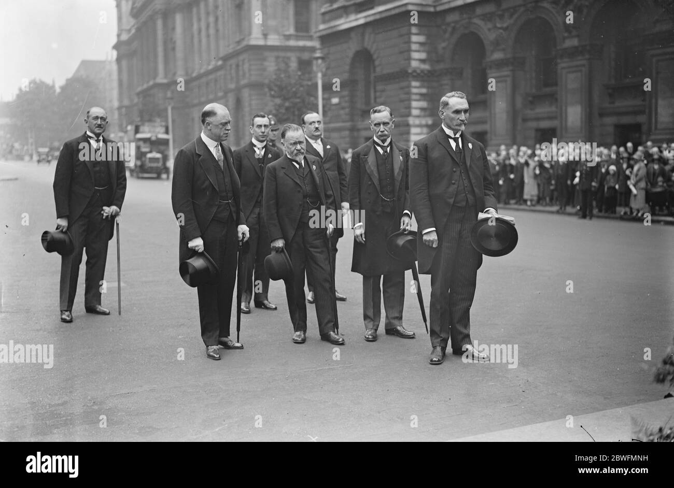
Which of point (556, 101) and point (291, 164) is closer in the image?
point (291, 164)

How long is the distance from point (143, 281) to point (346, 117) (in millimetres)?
32693

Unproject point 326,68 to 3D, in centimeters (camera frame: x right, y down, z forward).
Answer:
(-58, -958, 4509)

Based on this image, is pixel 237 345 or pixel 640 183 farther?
pixel 640 183

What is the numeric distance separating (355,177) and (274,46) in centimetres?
5859

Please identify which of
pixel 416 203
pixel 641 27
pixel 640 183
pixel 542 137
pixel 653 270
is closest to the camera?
pixel 416 203

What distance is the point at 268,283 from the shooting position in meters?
10.0

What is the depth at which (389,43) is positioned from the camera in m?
39.0

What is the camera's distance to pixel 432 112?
3828 cm

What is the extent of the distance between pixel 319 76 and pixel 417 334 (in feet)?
116

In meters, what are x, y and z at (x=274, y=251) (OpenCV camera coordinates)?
(-0.59, 0.07, 7.78)

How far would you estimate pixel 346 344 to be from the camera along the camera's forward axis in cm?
779

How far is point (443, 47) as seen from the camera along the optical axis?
37375 mm

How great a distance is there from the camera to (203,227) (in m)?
7.30

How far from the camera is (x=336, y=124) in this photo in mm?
44531

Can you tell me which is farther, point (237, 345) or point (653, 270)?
point (653, 270)

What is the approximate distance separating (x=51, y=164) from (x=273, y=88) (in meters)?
26.3

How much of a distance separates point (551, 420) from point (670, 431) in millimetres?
1873

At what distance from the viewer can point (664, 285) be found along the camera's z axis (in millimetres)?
10922

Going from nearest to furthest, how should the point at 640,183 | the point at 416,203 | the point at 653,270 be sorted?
the point at 416,203 → the point at 653,270 → the point at 640,183

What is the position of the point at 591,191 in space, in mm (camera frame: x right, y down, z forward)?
(6986, -1446, 22766)

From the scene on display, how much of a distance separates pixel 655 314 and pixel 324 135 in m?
35.4

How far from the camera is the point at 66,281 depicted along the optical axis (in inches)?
356
